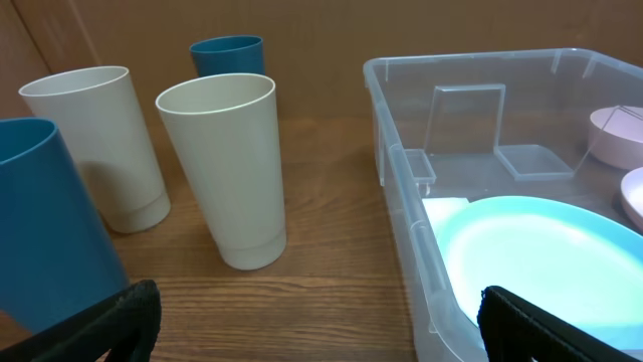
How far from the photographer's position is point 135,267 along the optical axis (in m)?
0.33

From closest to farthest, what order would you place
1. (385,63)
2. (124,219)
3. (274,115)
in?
(274,115) → (124,219) → (385,63)

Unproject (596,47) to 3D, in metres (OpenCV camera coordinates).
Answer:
(0.448, -0.220, 0.529)

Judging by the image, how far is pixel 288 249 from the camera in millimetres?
335

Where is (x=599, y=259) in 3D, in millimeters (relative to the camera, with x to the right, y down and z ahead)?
(239, 67, 279)

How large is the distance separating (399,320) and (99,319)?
236 millimetres

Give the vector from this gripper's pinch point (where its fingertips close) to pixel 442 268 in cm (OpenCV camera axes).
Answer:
(5.2, 0.3, 4.3)

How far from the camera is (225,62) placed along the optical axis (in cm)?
37.5

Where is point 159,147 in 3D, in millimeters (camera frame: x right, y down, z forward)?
(-279, -59, 554)

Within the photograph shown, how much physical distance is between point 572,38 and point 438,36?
216 millimetres

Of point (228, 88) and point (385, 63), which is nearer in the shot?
point (228, 88)

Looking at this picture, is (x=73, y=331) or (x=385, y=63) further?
(x=385, y=63)

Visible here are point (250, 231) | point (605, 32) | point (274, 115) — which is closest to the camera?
point (274, 115)

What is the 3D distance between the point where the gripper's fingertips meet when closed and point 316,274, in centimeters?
21.8

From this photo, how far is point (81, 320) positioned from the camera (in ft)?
0.22

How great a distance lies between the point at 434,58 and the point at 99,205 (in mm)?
424

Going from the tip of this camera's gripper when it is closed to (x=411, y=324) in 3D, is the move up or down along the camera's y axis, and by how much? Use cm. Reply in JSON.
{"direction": "down", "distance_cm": 7.9}

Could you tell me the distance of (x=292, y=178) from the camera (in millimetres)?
446

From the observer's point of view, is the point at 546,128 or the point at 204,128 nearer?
the point at 204,128

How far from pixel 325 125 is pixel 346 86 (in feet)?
0.26

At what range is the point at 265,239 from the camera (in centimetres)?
29.9

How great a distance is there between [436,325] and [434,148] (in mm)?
375

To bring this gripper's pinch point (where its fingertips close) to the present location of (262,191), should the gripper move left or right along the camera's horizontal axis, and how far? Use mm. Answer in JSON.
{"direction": "left", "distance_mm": 48}

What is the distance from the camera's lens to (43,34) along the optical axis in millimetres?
554

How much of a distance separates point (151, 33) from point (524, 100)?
0.58 m

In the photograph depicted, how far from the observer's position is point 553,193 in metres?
0.38

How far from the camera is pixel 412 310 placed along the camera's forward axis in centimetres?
26.1
